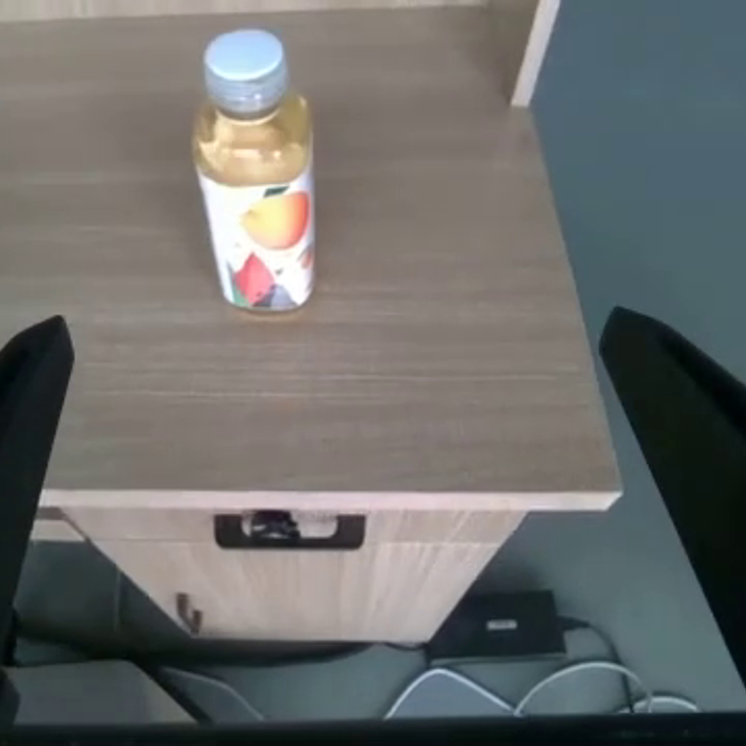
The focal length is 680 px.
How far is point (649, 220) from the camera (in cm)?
139.6
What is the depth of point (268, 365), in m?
0.447
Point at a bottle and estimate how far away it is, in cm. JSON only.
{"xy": [251, 123], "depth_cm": 33.4}
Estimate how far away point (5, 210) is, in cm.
52.9
